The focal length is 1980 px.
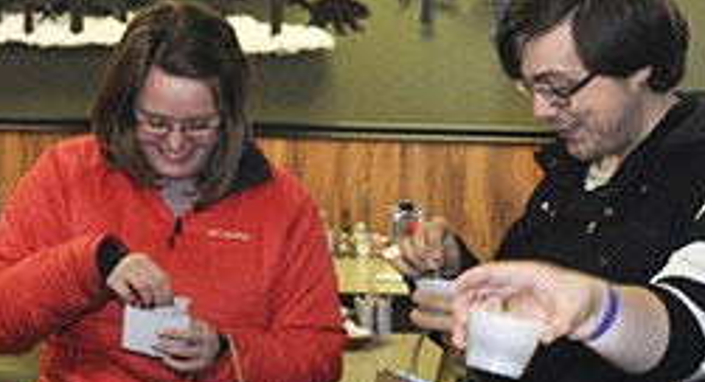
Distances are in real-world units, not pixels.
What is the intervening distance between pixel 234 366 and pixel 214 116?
0.45m

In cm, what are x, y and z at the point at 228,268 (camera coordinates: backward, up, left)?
(-356, -14, 22)

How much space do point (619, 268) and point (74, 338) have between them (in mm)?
1027

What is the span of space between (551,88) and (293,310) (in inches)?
27.4

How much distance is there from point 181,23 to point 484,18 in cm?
592

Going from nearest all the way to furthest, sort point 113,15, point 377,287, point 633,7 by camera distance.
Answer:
point 633,7 → point 377,287 → point 113,15

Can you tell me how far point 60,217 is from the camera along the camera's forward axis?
11.8 ft

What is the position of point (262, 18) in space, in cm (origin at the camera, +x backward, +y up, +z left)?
(-929, 81, 42)

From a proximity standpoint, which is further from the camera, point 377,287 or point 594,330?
point 377,287

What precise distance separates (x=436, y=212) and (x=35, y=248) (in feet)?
19.1

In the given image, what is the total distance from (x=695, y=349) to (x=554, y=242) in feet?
2.01

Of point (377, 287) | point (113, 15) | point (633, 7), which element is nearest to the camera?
point (633, 7)

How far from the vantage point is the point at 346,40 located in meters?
9.36

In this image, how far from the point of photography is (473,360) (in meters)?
2.48

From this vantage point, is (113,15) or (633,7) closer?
(633,7)

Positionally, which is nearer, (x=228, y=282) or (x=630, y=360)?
(x=630, y=360)

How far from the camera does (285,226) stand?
3618 millimetres

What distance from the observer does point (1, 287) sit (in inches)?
138

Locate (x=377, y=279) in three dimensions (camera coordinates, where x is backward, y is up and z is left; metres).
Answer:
(-7.16, -0.32, -0.09)

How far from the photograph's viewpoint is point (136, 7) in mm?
9196

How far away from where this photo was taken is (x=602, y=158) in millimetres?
3211

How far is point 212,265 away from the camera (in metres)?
3.56

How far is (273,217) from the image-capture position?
3615mm
